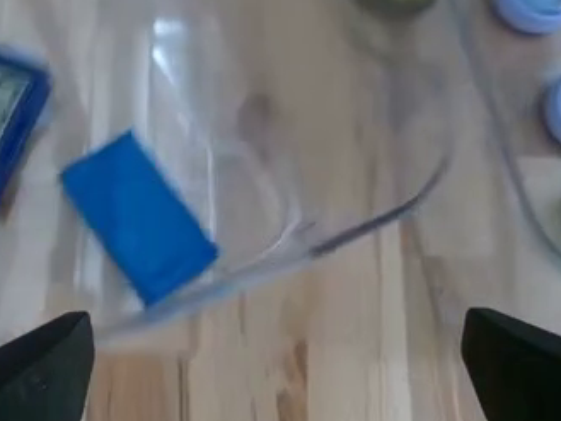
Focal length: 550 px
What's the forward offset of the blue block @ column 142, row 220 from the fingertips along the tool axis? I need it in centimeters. 10.3
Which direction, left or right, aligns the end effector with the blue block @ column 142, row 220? left
